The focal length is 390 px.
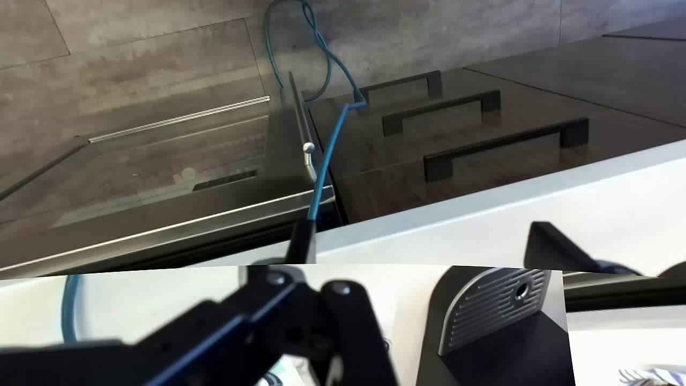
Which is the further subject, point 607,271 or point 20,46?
point 20,46

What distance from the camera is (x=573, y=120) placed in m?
0.51

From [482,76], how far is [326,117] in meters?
0.40

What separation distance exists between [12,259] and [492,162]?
0.54 meters

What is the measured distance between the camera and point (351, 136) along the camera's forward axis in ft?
2.32

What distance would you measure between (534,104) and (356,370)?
72.3cm

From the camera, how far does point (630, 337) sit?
0.09m

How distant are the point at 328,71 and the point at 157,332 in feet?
3.63

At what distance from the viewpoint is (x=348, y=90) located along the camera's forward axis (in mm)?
1155

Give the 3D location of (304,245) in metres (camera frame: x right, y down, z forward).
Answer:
(-0.014, 0.017, 0.134)

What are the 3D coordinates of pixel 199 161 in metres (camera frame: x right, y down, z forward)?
(-0.317, -0.072, 0.849)

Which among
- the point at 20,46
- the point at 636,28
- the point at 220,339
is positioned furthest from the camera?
the point at 636,28

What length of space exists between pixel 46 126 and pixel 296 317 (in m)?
1.30

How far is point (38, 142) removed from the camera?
110.0 cm

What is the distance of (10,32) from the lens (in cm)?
99.2

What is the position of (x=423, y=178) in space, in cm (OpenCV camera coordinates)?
(10.0, -2.1, 50.7)

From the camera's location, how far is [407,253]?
0.39m

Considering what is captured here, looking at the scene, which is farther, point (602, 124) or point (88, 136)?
point (88, 136)

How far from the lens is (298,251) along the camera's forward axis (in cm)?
13.0

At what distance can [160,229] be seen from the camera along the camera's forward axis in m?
0.40

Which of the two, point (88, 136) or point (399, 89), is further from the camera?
point (88, 136)

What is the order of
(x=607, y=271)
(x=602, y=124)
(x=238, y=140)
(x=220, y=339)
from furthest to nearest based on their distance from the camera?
(x=238, y=140), (x=602, y=124), (x=607, y=271), (x=220, y=339)

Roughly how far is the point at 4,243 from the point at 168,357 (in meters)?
0.48
